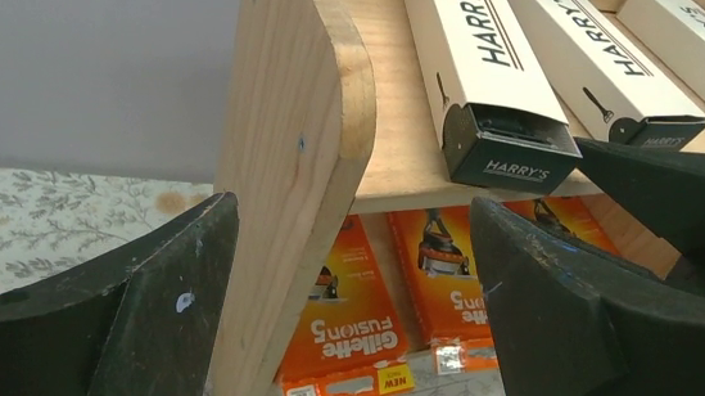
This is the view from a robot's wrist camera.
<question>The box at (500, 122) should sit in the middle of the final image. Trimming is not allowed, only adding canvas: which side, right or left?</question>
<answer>right</answer>
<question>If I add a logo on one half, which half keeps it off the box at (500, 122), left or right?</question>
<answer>left</answer>
